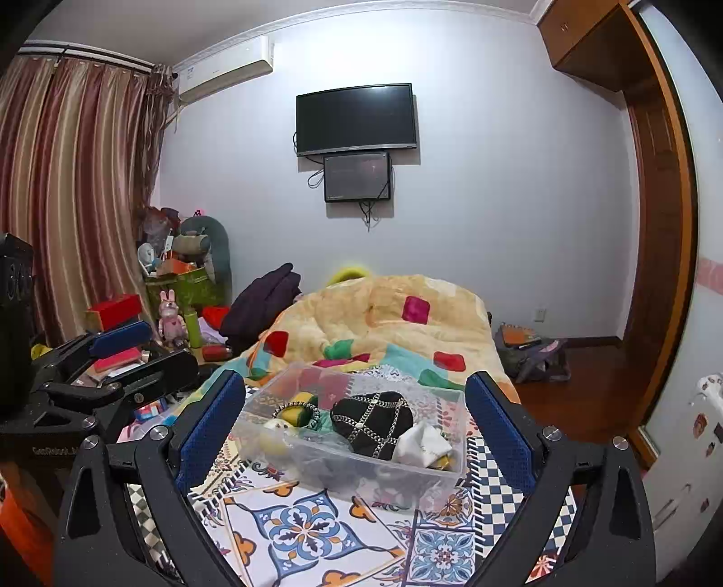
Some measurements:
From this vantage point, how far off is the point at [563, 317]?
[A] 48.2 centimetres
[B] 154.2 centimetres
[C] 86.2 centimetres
B
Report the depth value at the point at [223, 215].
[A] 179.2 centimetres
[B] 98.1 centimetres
A
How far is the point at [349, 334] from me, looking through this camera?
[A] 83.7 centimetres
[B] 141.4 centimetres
A
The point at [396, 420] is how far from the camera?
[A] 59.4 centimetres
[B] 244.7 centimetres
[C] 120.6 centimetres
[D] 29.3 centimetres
D
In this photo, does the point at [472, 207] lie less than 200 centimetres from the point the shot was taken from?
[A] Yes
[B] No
A
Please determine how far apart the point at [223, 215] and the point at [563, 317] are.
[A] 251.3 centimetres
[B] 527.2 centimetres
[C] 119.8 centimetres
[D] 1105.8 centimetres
A
